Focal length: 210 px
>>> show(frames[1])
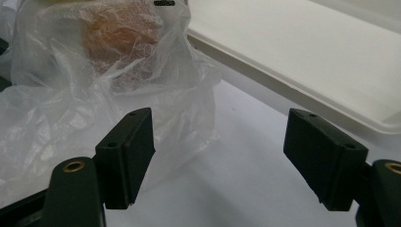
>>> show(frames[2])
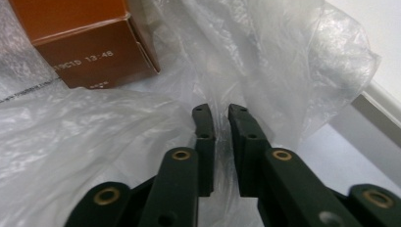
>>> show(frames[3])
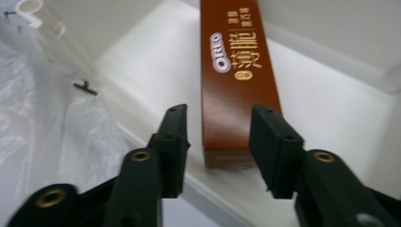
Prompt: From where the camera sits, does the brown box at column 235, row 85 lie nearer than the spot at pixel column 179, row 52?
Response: Yes

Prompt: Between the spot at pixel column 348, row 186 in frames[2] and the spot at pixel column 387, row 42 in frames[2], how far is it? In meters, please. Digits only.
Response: 0.089

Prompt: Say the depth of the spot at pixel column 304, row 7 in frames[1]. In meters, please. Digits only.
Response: 0.274

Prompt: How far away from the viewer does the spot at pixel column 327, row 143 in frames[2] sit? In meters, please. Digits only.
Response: 0.116

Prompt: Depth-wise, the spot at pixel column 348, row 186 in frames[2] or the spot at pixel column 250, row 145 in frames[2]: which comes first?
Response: spot at pixel column 250, row 145 in frames[2]

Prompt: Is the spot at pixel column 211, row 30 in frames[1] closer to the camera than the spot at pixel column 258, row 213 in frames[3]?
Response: No

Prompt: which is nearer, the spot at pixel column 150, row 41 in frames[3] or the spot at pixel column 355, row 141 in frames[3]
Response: spot at pixel column 355, row 141 in frames[3]

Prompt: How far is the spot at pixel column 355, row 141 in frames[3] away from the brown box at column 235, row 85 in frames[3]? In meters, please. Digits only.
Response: 0.122

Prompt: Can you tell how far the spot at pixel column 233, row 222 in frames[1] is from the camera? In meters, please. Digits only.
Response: 0.135

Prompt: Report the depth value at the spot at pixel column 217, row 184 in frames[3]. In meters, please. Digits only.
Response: 0.173

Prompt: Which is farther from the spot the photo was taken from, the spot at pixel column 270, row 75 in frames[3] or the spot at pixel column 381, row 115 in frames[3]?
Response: spot at pixel column 381, row 115 in frames[3]

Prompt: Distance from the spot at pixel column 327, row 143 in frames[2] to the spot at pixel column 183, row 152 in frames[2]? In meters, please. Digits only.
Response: 0.086

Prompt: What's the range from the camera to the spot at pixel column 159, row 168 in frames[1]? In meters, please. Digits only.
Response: 0.153

